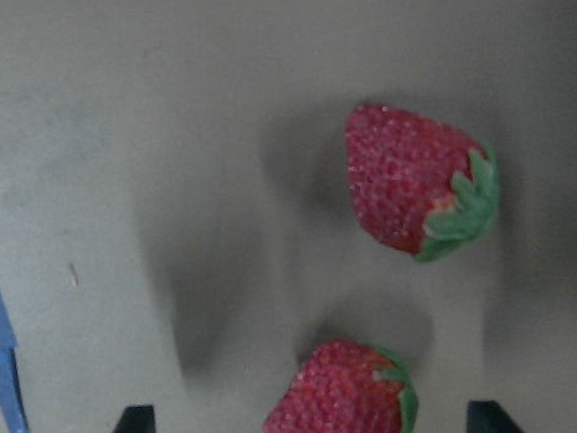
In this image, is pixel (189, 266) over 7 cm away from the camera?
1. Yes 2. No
1
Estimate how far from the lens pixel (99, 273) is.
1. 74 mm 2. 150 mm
2
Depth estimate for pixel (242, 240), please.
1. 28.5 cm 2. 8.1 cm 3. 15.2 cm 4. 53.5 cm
3
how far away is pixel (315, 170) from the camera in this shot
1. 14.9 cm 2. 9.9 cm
1
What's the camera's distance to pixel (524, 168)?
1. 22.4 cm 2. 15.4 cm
2
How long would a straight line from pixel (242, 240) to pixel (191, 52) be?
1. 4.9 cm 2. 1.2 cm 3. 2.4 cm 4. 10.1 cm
1
